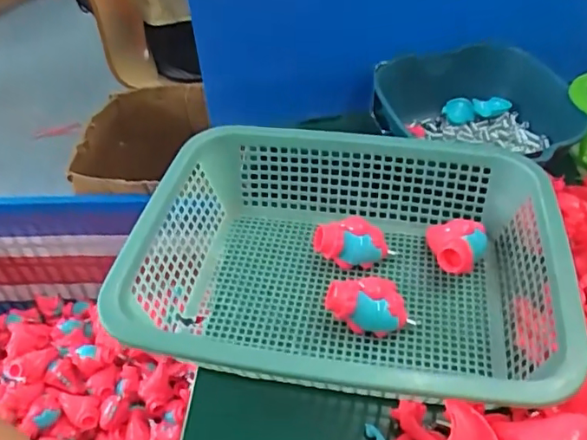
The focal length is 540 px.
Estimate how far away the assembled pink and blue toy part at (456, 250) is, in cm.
50.9
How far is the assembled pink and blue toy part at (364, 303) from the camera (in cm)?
46.4
